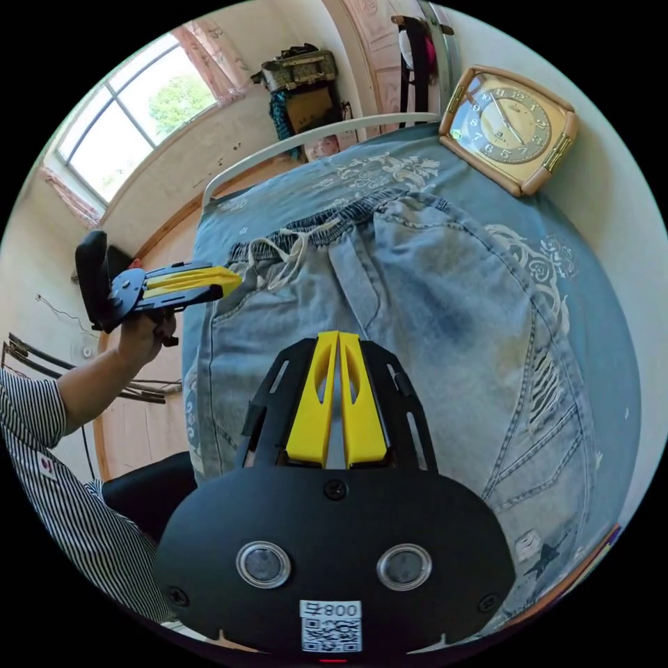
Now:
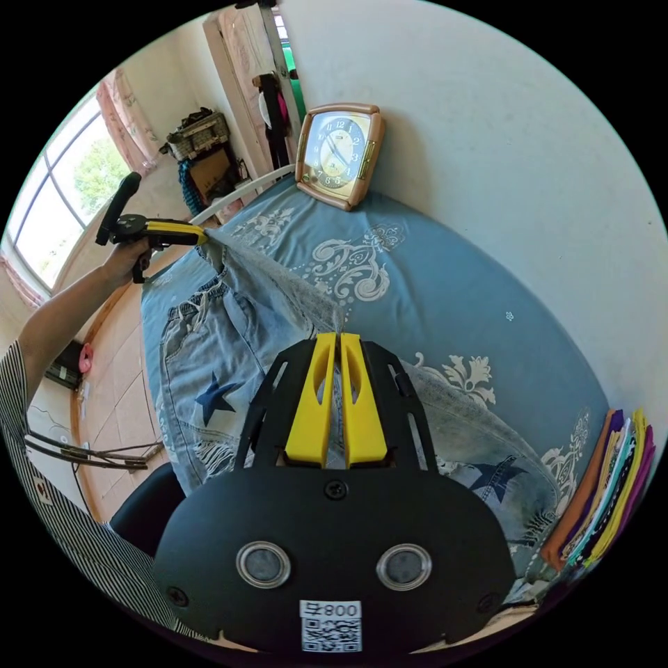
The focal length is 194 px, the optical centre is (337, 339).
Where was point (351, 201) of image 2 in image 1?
[525, 187]
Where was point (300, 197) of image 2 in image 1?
[444, 153]
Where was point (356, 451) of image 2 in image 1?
on the gripper
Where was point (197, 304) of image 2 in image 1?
[283, 249]
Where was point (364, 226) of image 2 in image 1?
[540, 228]
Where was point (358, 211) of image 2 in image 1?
[529, 203]
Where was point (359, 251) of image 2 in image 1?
[539, 261]
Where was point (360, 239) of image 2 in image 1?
[537, 244]
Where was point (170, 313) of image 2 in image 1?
[234, 251]
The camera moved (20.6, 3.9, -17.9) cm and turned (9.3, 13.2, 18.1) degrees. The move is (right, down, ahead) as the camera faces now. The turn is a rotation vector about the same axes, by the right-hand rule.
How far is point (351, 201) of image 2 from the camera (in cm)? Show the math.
Same point in image 1: (525, 187)
Lens distortion: too large to triangulate
Depth by eye ≈ 56.5 cm
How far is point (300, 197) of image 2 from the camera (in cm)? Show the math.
Same point in image 1: (444, 153)
Lens distortion: too large to triangulate
Depth by eye ≈ 69.5 cm
